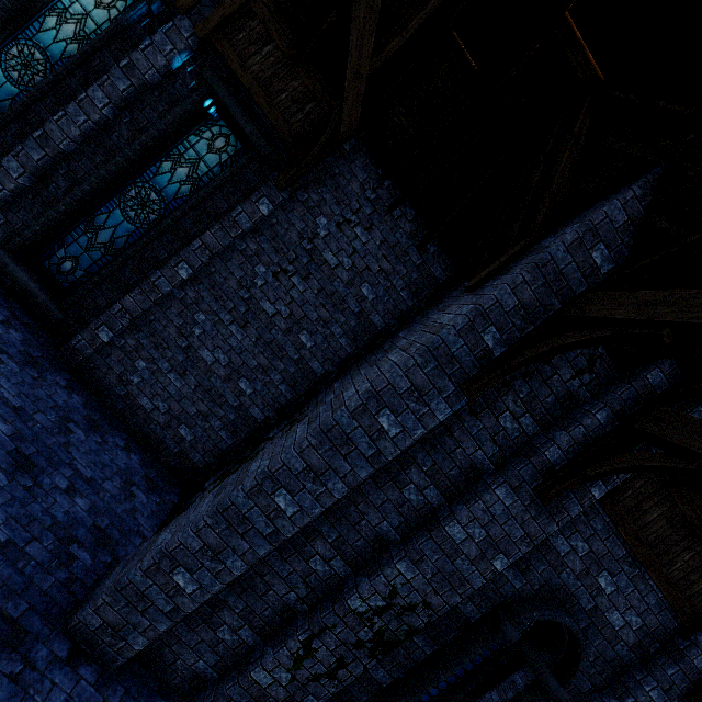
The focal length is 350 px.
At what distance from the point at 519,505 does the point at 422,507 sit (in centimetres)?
115

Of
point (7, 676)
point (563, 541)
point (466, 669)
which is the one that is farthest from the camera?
point (466, 669)

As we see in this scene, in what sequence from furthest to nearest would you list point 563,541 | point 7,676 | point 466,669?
1. point 466,669
2. point 563,541
3. point 7,676

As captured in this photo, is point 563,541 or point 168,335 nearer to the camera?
point 563,541

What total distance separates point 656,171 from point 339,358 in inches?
209

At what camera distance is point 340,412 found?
12.8 feet

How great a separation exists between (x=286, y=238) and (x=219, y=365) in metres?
2.83

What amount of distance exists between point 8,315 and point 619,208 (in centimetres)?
951

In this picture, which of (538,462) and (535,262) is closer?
(535,262)

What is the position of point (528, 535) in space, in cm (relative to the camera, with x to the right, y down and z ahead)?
(217, 227, 430)

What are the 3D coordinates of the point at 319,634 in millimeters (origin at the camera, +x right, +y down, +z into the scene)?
(-381, 3458, 4281)

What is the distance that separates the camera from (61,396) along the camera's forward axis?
618 cm

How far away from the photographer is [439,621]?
4715 mm

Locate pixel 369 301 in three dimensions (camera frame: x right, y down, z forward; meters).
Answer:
(0.36, -1.00, 7.03)

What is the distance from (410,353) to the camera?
13.1ft

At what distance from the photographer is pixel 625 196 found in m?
3.80

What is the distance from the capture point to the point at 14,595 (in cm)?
387

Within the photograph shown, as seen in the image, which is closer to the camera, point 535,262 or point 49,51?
point 535,262

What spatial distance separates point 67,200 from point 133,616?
22.5 ft

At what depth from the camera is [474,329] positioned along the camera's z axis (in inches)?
153

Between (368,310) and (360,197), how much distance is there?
2.16 m

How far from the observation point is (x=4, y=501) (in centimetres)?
438

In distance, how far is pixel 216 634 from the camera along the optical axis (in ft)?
14.8
